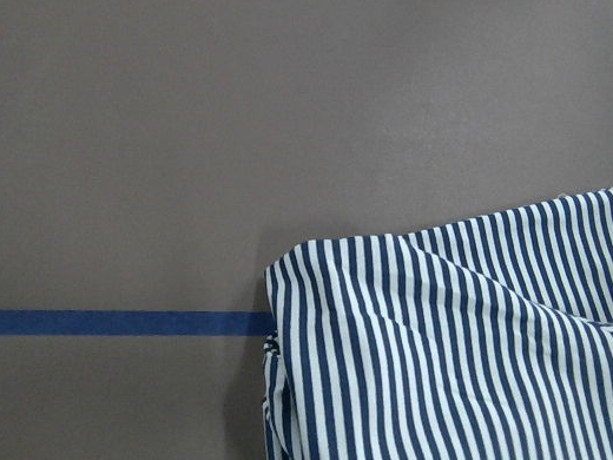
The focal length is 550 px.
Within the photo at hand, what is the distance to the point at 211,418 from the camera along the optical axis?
0.221m

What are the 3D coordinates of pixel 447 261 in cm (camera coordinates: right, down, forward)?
(6.1, 1.4, 24.1)

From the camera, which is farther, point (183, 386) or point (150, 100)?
point (150, 100)

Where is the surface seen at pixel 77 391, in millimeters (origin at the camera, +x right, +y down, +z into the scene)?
(-90, 64, 214)

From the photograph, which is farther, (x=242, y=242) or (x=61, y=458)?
(x=242, y=242)

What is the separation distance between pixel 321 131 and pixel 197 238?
0.081m

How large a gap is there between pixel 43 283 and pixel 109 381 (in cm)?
4.9

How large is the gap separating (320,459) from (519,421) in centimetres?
9.0

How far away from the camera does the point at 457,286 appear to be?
238mm

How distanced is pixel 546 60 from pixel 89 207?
25.3 cm

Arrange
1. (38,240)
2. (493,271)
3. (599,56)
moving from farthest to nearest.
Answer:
(599,56), (493,271), (38,240)

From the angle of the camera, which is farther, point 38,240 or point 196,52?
point 196,52

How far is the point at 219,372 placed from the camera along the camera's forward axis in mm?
226

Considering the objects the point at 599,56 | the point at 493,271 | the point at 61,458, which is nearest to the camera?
the point at 61,458

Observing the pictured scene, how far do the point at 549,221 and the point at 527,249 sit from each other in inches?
0.76

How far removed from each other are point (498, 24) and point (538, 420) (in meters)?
0.209

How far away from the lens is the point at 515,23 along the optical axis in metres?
0.311

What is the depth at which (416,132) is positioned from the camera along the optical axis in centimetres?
27.8

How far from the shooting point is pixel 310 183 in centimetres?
25.9

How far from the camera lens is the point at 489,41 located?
304 mm

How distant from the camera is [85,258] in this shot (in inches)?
9.04

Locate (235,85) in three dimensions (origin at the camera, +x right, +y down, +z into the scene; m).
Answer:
(-0.035, -0.071, 0.267)

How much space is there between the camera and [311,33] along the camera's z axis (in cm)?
28.4
